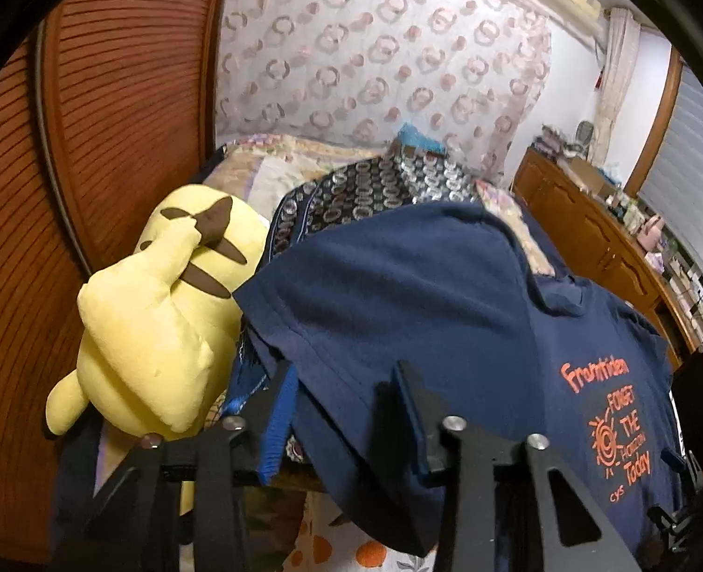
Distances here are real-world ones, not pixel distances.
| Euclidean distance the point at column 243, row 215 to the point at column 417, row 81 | 1757 mm |
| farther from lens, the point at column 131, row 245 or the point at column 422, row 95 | the point at column 422, row 95 |
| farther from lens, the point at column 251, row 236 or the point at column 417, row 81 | the point at column 417, row 81 |
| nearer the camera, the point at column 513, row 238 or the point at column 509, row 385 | the point at column 509, row 385 |
